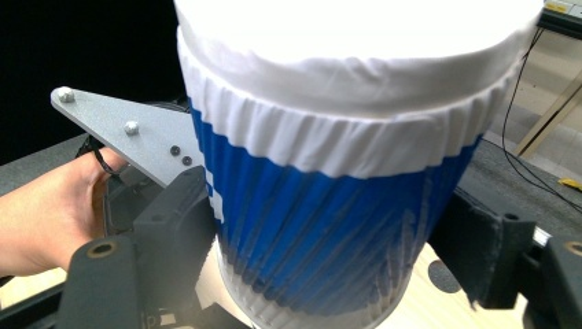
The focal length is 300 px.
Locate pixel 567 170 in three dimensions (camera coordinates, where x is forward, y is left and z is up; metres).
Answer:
(1.396, -1.305, -0.032)

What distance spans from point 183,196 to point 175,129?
0.086 metres

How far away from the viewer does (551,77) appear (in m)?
1.226

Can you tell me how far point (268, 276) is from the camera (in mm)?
71

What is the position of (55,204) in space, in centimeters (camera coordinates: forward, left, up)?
(17.8, 14.1, -2.5)

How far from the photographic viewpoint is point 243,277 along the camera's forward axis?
0.253 feet

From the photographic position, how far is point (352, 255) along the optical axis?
0.204 feet

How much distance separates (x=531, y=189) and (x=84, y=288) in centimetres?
170.5

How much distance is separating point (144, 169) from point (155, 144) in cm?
1.3

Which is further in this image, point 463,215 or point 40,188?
point 40,188

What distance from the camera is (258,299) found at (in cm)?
7.9

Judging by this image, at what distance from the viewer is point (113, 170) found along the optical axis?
0.173 meters

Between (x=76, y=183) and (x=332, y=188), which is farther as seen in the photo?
(x=76, y=183)

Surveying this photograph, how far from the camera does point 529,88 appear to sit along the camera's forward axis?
1.299 meters

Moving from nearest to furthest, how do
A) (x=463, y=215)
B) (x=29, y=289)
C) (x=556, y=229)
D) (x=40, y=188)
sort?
(x=463, y=215), (x=40, y=188), (x=29, y=289), (x=556, y=229)

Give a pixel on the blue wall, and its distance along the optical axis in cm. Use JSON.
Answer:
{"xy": [323, 232], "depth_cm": 5.8}

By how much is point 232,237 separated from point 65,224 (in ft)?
0.516

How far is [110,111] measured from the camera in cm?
13.4
